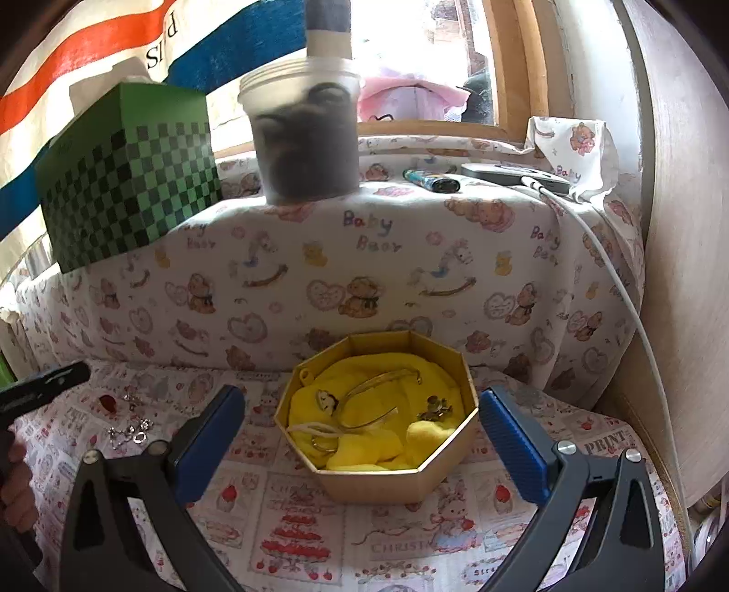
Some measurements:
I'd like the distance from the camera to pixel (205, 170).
221 millimetres
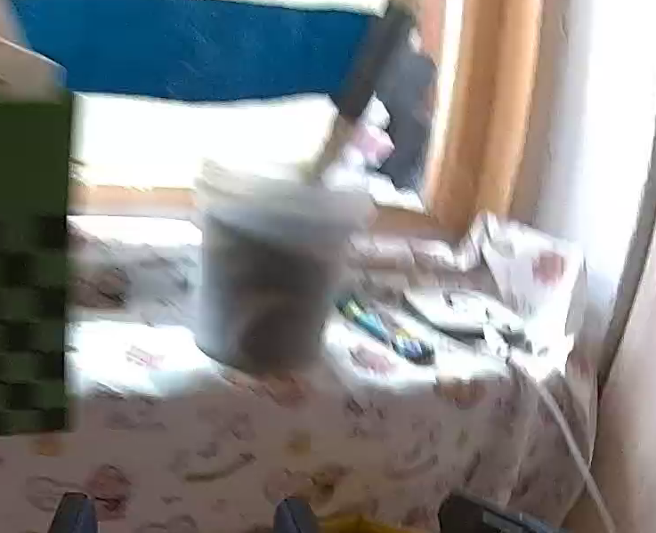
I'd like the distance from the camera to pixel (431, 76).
482 millimetres
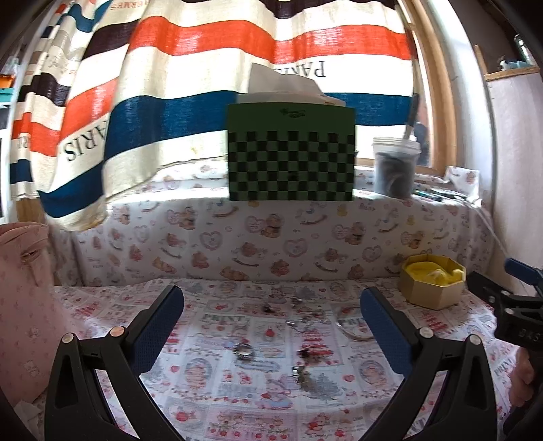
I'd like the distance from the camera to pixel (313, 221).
303 millimetres
